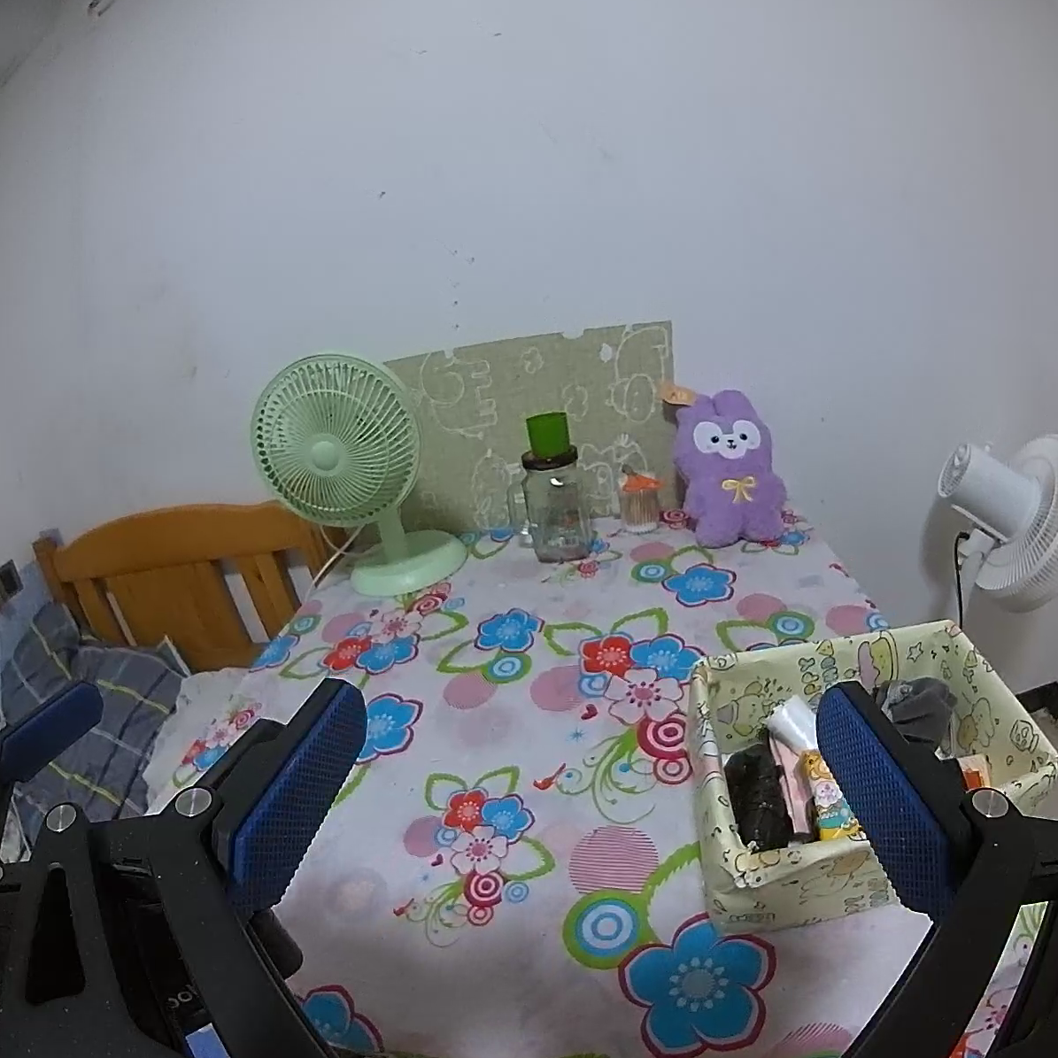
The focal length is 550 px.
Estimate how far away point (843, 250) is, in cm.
67.4
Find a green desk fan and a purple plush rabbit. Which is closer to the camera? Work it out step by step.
Green desk fan: pixel (346, 471), depth ≈ 57.6 cm
Purple plush rabbit: pixel (726, 471), depth ≈ 68.4 cm
Compare the depths: 57.6 < 68.4
Closer: green desk fan
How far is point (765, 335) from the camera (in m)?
0.732
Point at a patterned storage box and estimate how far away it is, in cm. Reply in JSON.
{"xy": [779, 884], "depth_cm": 20.1}
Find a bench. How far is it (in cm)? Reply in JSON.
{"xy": [505, 774], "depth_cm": 38.9}
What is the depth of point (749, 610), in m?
0.553
